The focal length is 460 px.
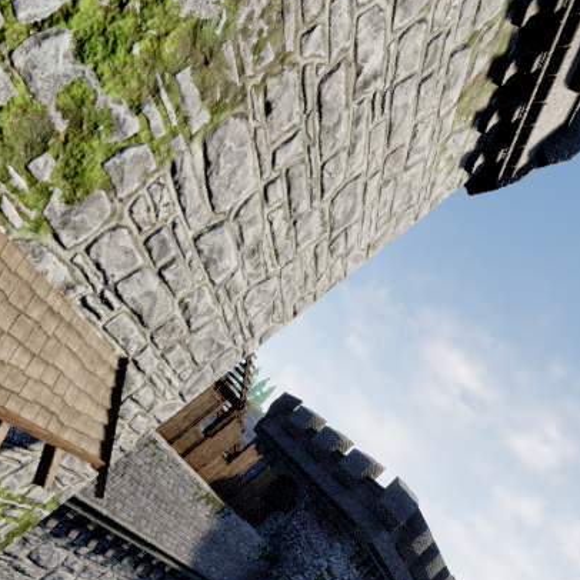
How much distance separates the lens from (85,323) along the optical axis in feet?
18.5

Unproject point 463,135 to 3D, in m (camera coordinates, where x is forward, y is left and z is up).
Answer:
(9.81, -3.33, 2.94)

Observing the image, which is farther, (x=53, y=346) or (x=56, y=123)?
(x=53, y=346)

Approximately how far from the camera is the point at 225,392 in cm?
1660

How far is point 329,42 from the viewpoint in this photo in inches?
230

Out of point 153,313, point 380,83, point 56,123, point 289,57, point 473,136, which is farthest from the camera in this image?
point 473,136

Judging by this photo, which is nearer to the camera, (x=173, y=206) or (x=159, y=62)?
(x=159, y=62)

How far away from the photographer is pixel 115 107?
4402 millimetres

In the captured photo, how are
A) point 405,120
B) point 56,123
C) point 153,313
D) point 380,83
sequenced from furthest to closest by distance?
point 405,120 > point 380,83 > point 153,313 > point 56,123

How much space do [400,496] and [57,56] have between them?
70.5 feet

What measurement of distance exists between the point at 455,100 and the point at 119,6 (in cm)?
644

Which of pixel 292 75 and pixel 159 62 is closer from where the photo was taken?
pixel 159 62

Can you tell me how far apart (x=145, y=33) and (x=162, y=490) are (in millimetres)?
12566

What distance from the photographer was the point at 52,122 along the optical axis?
406cm

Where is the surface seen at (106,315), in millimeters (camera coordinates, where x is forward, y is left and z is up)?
(5851, 2444, -348)

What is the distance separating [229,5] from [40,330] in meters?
3.84

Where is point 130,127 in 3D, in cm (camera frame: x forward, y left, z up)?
(463, 159, 157)

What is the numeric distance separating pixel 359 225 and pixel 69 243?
5.70 m

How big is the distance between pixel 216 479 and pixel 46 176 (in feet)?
45.7

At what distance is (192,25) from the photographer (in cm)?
451

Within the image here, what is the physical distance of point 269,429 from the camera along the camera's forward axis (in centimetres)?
2770

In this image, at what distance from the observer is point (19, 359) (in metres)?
4.64

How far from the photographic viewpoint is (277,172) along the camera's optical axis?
21.6ft
